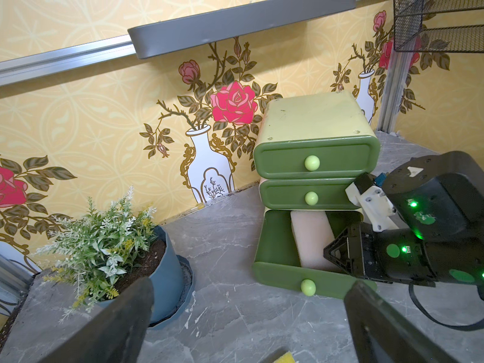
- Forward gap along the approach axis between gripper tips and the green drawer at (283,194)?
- Approximately 26.3 centimetres.
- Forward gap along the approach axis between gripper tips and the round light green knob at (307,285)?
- Approximately 14.7 centimetres.
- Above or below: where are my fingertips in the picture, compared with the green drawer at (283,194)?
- In the picture, the fingertips are below the green drawer at (283,194).
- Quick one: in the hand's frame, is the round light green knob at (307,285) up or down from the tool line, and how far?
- It's 19.6 centimetres down.
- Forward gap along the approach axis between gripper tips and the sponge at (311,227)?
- Approximately 23.7 centimetres.
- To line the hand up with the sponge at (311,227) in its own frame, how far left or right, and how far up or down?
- You'd move 12.4 centimetres right and 16.5 centimetres down.
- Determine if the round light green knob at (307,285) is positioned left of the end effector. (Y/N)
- N
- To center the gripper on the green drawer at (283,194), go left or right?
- Looks like right.
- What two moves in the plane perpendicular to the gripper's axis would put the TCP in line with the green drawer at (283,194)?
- It's 7.1 centimetres right and 11.3 centimetres down.
